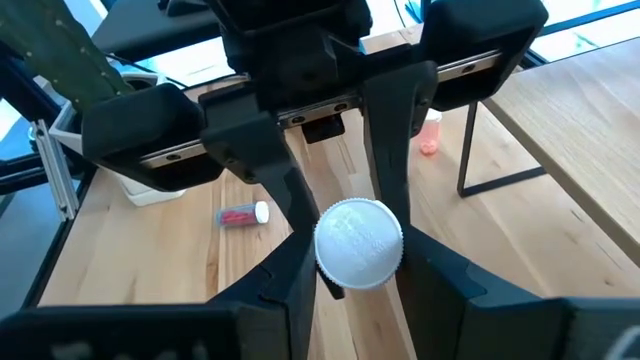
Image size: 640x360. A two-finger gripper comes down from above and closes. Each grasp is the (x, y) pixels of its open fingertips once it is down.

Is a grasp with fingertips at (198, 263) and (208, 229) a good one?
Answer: No

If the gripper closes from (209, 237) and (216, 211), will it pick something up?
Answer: No

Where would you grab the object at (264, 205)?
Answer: [[247, 201], [252, 237]]

